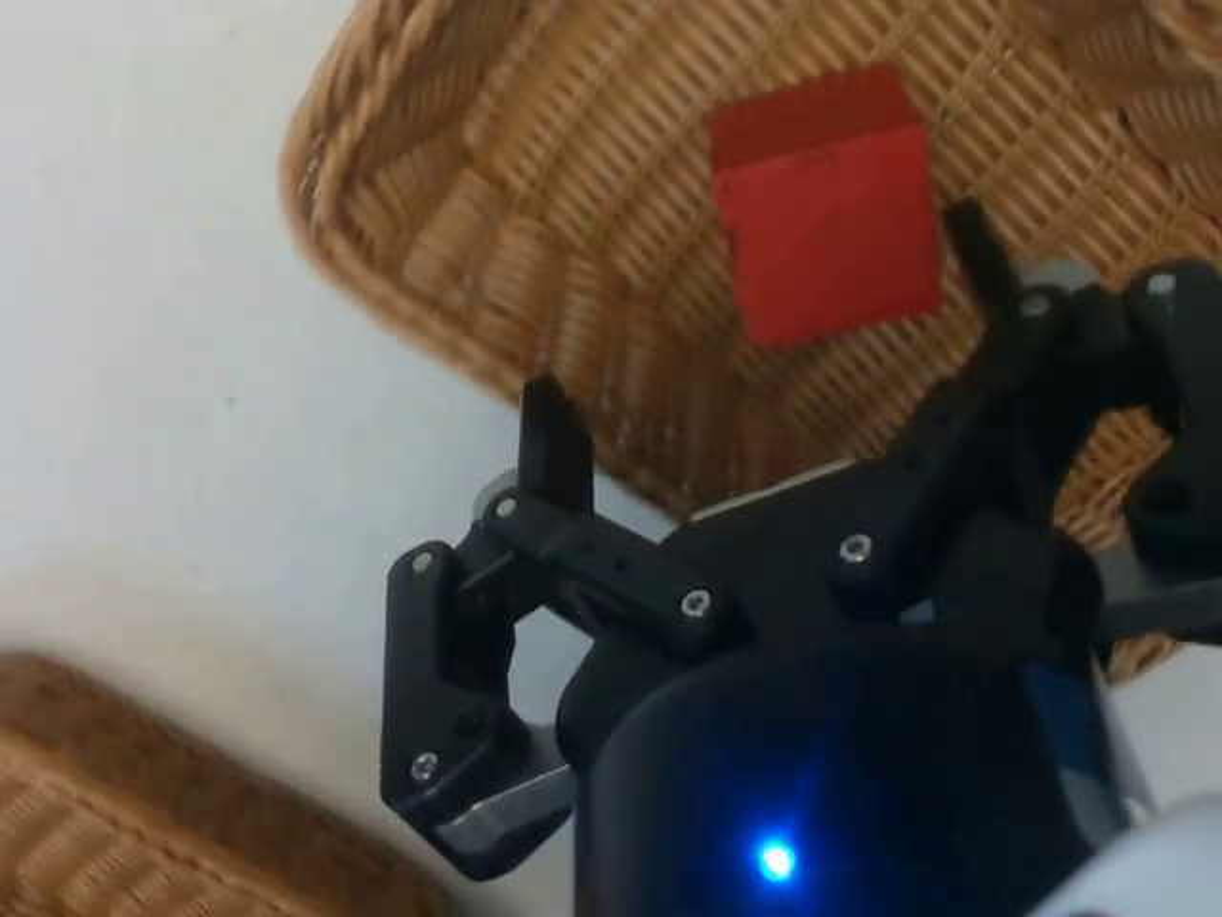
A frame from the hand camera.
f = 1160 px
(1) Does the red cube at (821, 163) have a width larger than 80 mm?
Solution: No.
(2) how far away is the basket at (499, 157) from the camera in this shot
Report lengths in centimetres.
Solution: About 32.7 cm.
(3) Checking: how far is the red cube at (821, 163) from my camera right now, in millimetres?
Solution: About 264 mm.
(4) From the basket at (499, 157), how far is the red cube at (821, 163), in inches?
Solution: About 4.1 in.
